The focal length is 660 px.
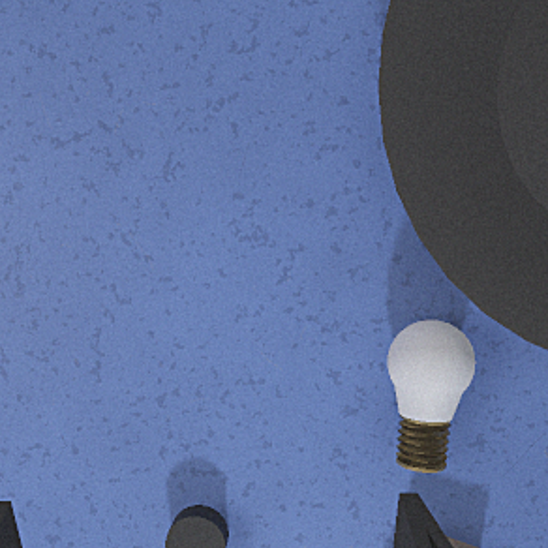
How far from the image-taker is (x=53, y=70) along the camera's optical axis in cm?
23.2

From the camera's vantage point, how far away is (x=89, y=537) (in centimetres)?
23.8

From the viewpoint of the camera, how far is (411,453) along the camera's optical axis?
0.212 m

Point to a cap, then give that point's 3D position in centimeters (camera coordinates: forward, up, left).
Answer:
(197, 539), at (22.5, -9.4, 2.7)

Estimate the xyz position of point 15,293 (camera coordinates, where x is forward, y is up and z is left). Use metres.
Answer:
(0.236, -0.007, 0.093)

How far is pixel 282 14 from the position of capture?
0.229m

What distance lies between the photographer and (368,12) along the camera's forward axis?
0.228 meters

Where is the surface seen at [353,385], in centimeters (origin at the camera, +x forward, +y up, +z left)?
(23.2, -4.0, -2.8)

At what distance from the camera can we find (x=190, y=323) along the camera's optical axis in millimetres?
233

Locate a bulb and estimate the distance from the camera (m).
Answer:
(428, 389), 0.205 m

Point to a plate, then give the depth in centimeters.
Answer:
[520,137], 22.3 centimeters

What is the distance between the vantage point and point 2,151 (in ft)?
0.767

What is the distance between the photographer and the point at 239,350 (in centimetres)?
23.3

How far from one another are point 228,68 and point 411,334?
0.108 metres
